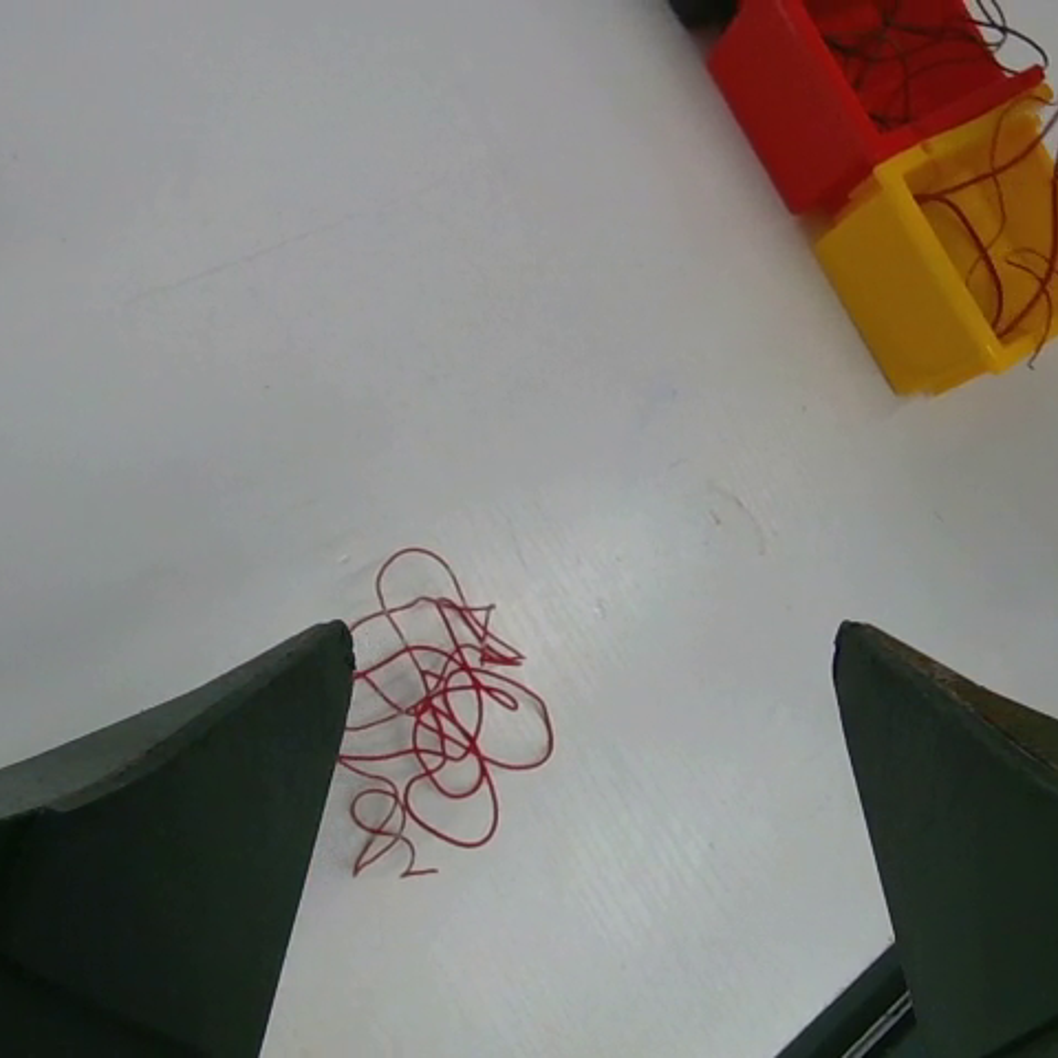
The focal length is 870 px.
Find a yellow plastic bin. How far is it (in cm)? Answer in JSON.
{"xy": [900, 258], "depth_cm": 43.7}
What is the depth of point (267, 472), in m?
0.371
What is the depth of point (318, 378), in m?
0.385
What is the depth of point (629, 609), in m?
0.419
